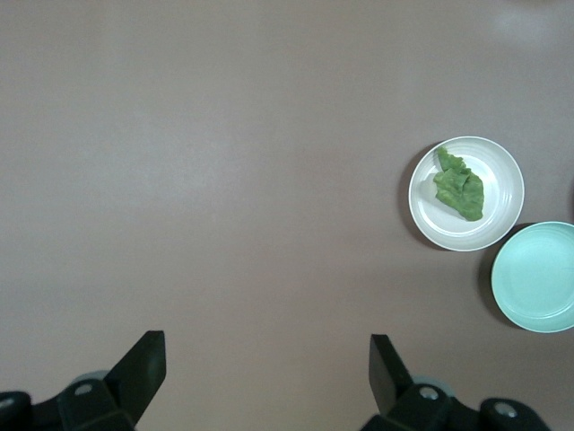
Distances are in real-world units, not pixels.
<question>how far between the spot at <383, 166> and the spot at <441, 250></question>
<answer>185 millimeters.</answer>
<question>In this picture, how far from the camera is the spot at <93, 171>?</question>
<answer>628 millimeters.</answer>
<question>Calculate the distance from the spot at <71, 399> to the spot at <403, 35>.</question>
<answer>674 millimeters.</answer>
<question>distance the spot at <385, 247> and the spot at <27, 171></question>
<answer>667 millimeters.</answer>
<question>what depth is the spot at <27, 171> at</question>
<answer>630 millimeters.</answer>
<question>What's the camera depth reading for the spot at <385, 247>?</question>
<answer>628 millimeters.</answer>
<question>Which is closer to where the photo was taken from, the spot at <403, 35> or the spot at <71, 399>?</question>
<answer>The spot at <71, 399>.</answer>
